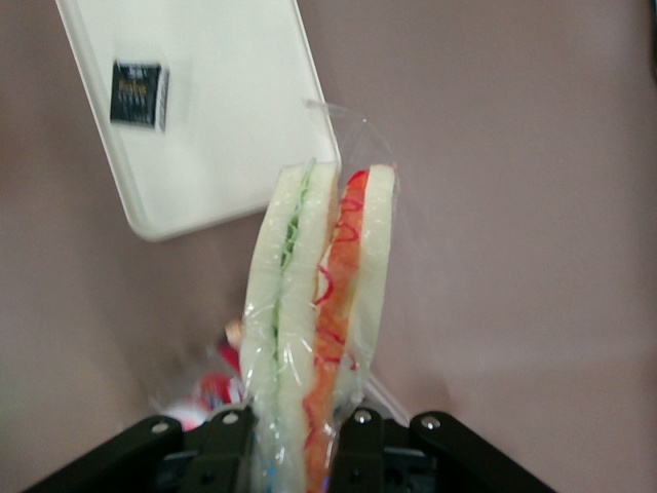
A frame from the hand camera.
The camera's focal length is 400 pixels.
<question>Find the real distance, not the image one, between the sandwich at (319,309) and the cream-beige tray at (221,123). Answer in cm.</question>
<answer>38.8</answer>
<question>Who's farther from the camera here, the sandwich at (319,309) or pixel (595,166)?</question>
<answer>pixel (595,166)</answer>
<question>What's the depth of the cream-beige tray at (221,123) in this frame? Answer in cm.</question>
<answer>46.3</answer>
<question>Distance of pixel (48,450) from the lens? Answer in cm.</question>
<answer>51.7</answer>
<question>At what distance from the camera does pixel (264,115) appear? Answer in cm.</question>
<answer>45.9</answer>
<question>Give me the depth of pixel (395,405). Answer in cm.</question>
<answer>48.8</answer>
